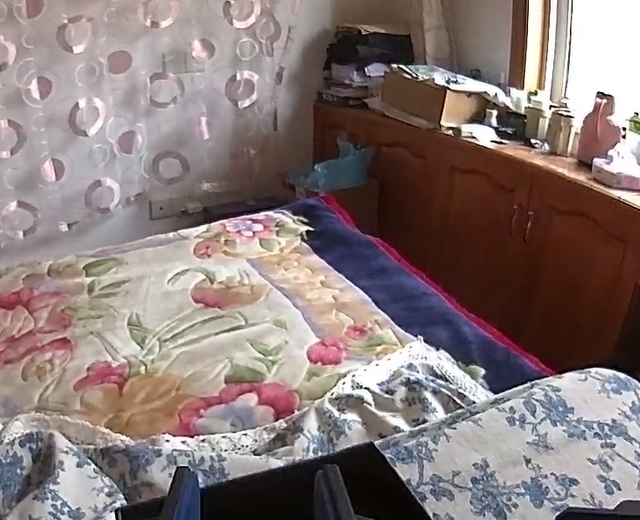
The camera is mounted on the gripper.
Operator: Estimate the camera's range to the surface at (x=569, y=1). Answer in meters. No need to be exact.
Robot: 1.65
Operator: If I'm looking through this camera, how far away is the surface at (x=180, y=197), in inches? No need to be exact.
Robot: 81
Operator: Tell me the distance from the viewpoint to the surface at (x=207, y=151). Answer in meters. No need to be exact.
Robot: 2.03
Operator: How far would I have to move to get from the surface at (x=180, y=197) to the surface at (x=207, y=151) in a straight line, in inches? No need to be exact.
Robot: 9
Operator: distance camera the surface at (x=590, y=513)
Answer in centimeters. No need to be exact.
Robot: 15
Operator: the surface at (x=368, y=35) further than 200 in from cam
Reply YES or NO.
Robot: NO
